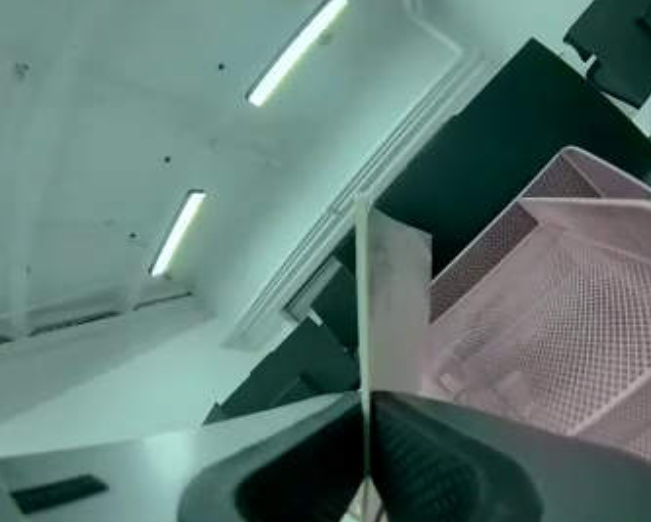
Is the point at (x=300, y=16) less than 400 centimetres from the camera? Format: JSON
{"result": true}

Is the point at (x=380, y=128) less than 200 centimetres from the camera? Format: JSON
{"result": false}

Is the point at (x=390, y=198) less than 68 centimetres from the camera? Format: JSON
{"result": true}

Is the point at (x=323, y=202) less than 200 centimetres from the camera? Format: JSON
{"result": false}

